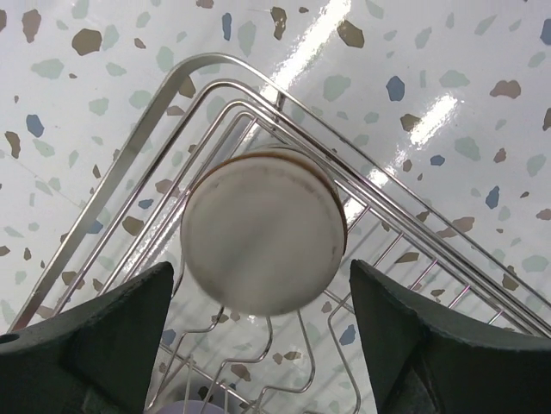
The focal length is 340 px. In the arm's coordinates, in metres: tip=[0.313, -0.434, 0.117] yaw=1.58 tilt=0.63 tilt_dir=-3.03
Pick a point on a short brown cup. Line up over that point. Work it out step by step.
Short brown cup: pixel (263, 228)
Spot straight below the gripper: (262, 265)
Error right in the image ≈ 0.001 m
Error up in the image ≈ 0.020 m
Image right, in the arm's axes = (cos(yaw), sin(yaw)) = (cos(1.58), sin(1.58)) = (-0.009, 1.000)
Image up, in the arm's axes = (-sin(yaw), cos(yaw)) = (-1.000, -0.009)
Move = error right * image right + error up * image up = 0.001 * (-0.009, 1.000) + 0.020 * (-1.000, -0.009) = (-0.020, 0.001) m
Goal = tip + move = (0.313, -0.434) + (-0.020, 0.001) = (0.293, -0.433) m
Length of the move = sqrt((-0.020)^2 + 0.001^2) = 0.02002 m
Lined up before moving (within 0.02 m)? 0.02002 >= 0.02, so no
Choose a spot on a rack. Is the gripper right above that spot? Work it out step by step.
Rack: pixel (129, 155)
Spot straight below the gripper: (262, 265)
Error right in the image ≈ -0.051 m
Error up in the image ≈ 0.047 m
Image right, in the arm's axes = (cos(yaw), sin(yaw)) = (cos(1.58), sin(1.58)) = (-0.009, 1.000)
Image up, in the arm's axes = (-sin(yaw), cos(yaw)) = (-1.000, -0.009)
Move = error right * image right + error up * image up = -0.051 * (-0.009, 1.000) + 0.047 * (-1.000, -0.009) = (-0.047, -0.051) m
Goal = tip + move = (0.313, -0.434) + (-0.047, -0.051) = (0.266, -0.485) m
Length of the move = sqrt((-0.047)^2 + (-0.051)^2) = 0.069 m
Lined up (within 0.02 m)? 0.069 >= 0.02, so no
